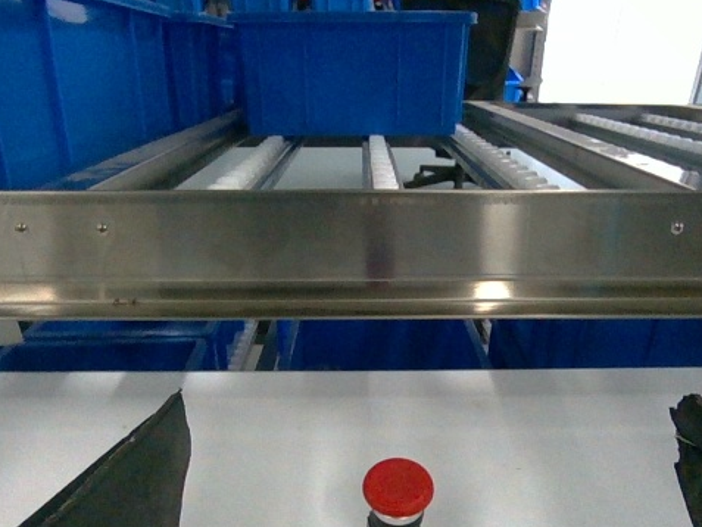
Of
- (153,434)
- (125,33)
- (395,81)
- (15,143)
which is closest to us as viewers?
(153,434)

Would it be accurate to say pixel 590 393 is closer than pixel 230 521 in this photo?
No

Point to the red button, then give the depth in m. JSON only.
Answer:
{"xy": [399, 523], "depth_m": 0.303}

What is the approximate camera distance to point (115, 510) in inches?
3.13

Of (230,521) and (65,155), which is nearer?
(230,521)

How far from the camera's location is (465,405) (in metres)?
0.471

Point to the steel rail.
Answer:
(362, 248)

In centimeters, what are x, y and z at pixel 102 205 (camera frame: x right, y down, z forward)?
(-16.6, -3.8, 40.8)

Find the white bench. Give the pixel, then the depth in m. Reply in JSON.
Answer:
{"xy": [554, 464], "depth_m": 0.413}

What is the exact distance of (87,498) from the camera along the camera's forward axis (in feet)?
0.245

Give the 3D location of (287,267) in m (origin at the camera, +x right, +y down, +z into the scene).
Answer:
(-0.045, 0.003, 0.424)

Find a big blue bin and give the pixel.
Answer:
[349, 72]

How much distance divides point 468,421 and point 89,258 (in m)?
0.303

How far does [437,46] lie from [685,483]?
84.6cm

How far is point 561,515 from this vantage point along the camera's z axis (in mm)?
373

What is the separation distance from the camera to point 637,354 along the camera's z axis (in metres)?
0.798

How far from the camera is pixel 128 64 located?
0.688m

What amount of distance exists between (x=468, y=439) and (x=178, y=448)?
0.372 m

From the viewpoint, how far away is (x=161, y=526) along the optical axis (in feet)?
0.296

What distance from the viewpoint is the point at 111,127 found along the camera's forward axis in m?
0.648

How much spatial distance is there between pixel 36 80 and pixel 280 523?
1.306 ft
